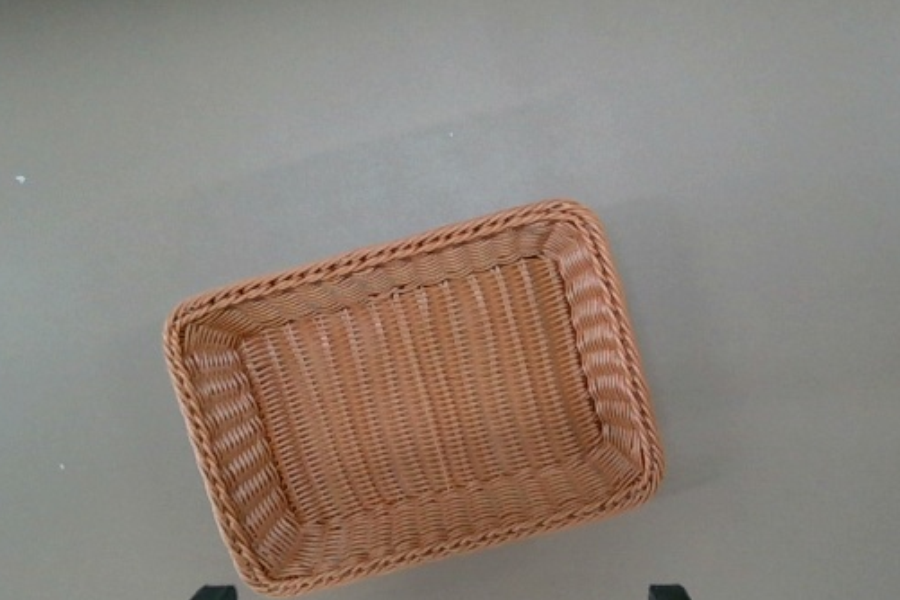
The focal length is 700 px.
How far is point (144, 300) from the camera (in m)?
0.576
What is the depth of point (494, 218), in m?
0.512
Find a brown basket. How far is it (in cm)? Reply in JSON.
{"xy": [196, 439], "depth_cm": 52.7}
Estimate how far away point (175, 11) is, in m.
0.553
